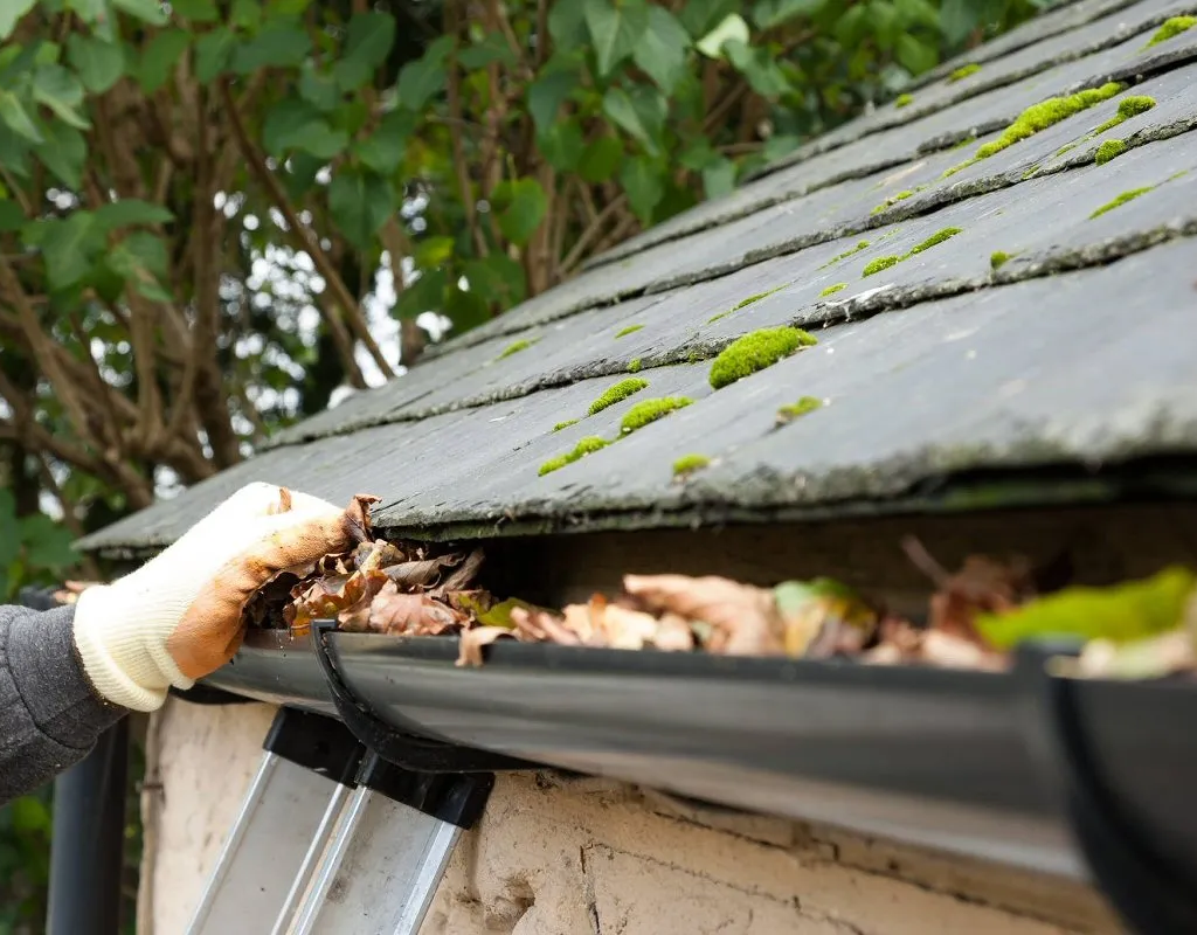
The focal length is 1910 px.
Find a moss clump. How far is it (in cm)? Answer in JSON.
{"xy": [1042, 119], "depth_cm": 135.7}
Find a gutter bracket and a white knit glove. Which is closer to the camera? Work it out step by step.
Gutter bracket: at (393, 738), depth ≈ 100.4 cm
White knit glove: at (199, 594), depth ≈ 110.4 cm
Depths: 100.4 < 110.4
Answer: gutter bracket
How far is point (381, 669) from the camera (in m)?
0.947
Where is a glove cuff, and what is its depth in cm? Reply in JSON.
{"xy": [125, 649], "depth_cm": 113.5}
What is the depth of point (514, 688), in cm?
85.8
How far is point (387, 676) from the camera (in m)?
0.944
